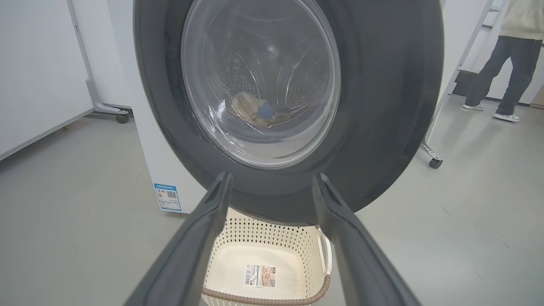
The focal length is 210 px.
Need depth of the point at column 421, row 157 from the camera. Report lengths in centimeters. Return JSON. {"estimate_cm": 111.2}
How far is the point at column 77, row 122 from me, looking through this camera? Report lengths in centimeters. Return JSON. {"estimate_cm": 108.8}
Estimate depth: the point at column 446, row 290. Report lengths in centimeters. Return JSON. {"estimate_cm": 52.8}
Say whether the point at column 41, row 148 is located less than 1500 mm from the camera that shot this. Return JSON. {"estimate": true}
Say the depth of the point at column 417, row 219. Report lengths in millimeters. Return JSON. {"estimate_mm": 740}
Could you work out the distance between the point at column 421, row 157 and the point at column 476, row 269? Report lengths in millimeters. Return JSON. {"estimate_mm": 648}
